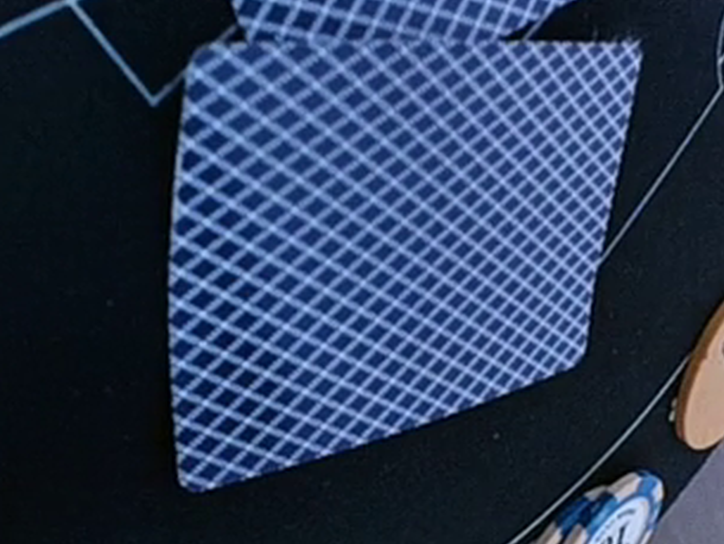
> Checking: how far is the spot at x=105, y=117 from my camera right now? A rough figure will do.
Somewhere near 0.09 meters.
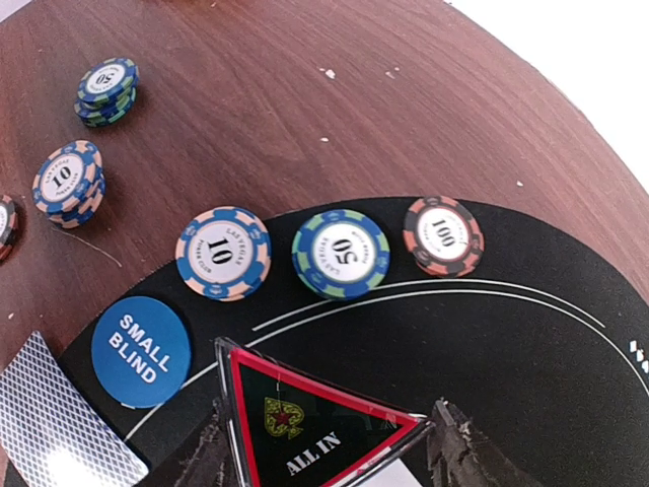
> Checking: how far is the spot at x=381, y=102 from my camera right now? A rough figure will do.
Somewhere near 0.20 meters.
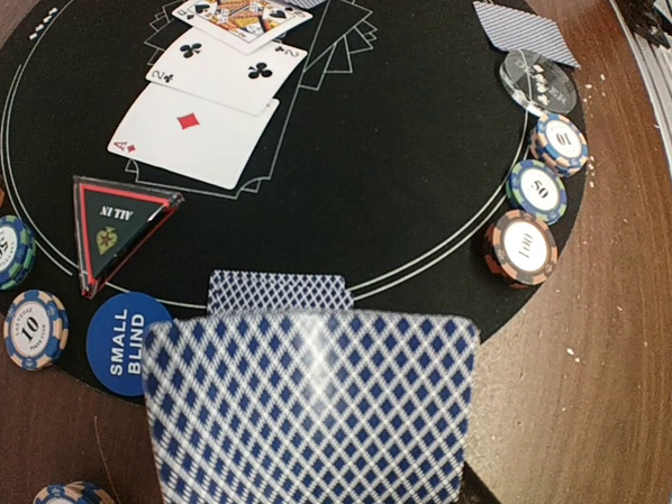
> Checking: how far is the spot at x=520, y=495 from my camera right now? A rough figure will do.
Somewhere near 0.15 meters.
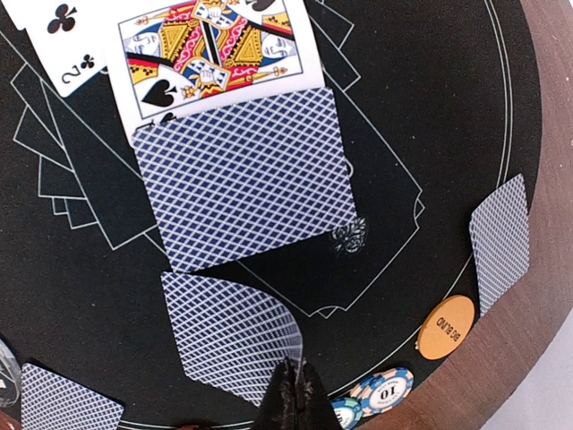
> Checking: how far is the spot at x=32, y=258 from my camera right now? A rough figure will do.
Somewhere near 0.10 meters.
